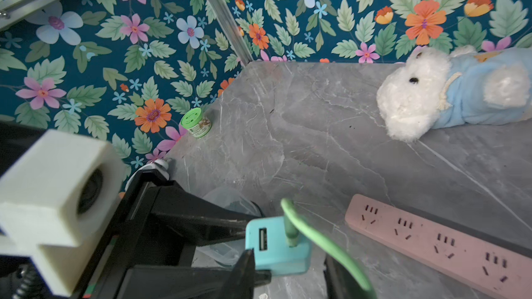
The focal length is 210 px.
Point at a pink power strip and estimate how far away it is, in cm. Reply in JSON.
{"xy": [530, 285], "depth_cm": 19.4}
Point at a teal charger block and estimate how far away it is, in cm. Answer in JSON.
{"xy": [281, 258], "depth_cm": 11.2}
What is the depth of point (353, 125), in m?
0.423
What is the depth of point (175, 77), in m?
0.662
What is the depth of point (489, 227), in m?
0.250
